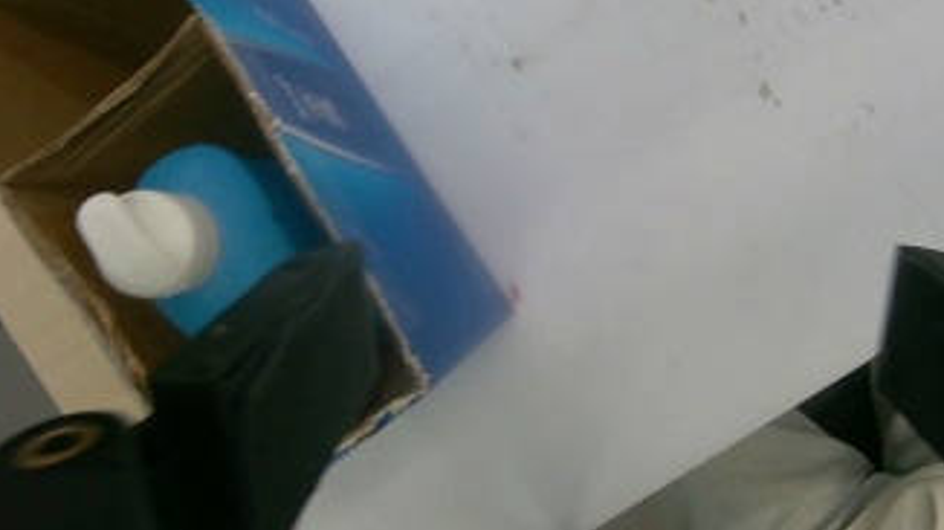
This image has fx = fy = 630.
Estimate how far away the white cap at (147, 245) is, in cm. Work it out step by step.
Actual size ≈ 3.3 cm
Opposite edges: (147, 189), (147, 299)
Size in the image = 299 - 189 = 110 px
Distance = focal length * actual size / size in the image = 630 * 3.3 / 110 = 18.9 cm
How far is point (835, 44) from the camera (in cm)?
35.6
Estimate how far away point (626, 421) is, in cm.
37.5
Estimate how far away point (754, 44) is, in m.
0.360
